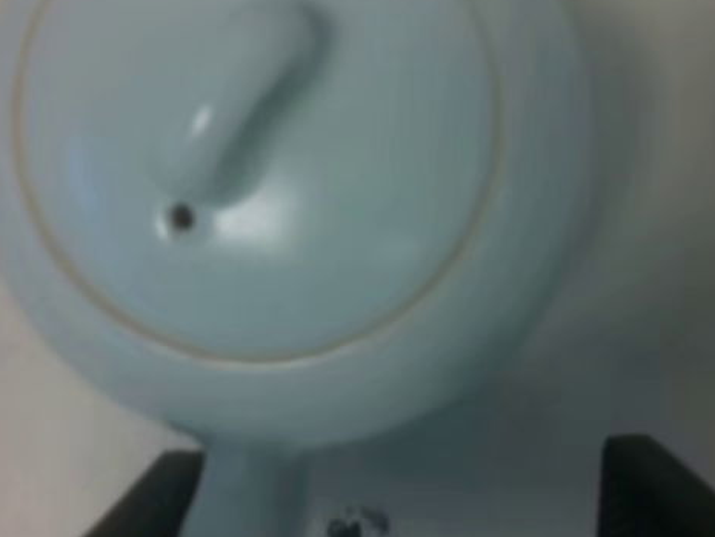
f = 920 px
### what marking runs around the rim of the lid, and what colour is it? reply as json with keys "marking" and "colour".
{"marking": "thin ring", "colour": "tan"}

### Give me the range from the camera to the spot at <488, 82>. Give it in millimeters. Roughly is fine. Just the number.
88

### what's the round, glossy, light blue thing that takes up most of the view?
a teapot with a lid

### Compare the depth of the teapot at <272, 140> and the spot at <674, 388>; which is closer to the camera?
teapot at <272, 140>

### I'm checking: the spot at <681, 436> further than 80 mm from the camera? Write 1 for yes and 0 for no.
1

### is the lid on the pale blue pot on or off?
the lid is on, sitting in place on top of the pot.

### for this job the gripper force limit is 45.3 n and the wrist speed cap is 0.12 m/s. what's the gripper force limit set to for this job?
the gripper force limit is set to 45.3 n.

